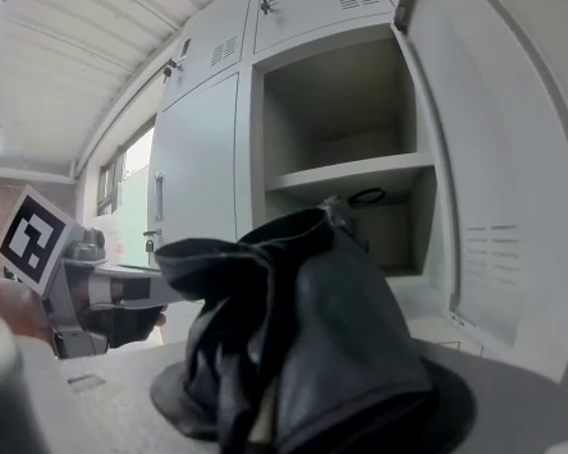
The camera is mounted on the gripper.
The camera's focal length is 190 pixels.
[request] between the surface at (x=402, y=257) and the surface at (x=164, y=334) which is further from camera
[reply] surface at (x=402, y=257)
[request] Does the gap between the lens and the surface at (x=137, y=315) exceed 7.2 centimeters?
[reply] Yes
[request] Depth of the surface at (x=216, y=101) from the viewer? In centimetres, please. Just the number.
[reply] 33.1
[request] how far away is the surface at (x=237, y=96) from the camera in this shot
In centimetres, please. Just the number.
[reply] 31.0
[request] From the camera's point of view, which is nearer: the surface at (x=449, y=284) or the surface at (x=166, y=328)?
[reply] surface at (x=449, y=284)
